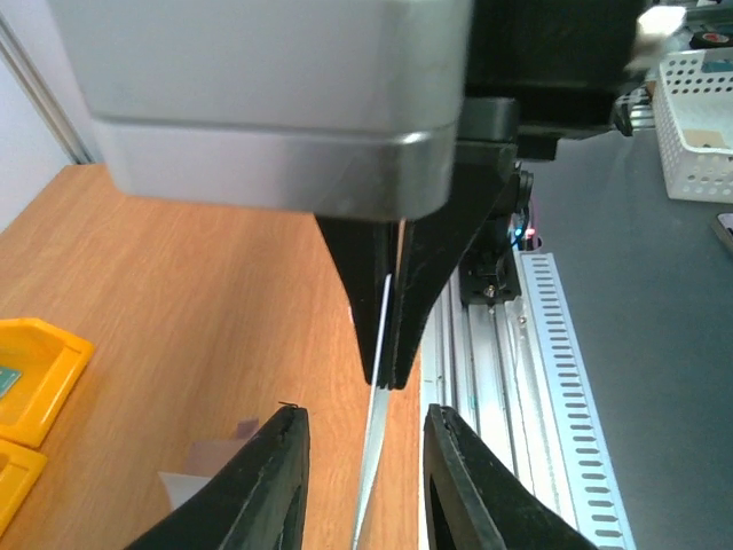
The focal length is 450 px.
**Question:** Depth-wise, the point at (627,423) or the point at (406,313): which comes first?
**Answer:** the point at (406,313)

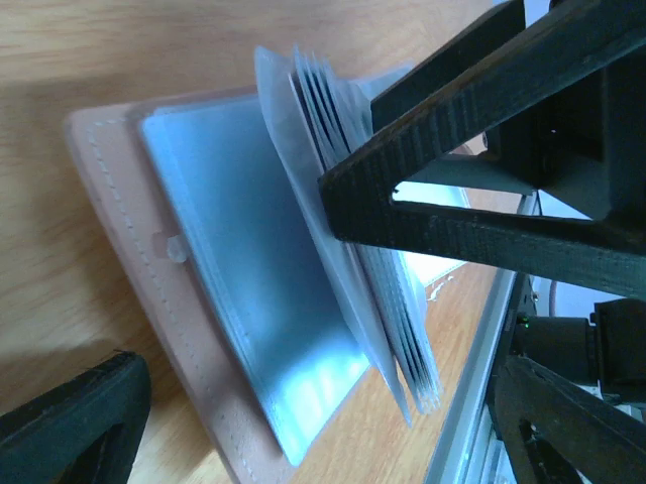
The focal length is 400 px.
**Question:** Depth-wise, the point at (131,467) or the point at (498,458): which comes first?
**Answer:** the point at (131,467)

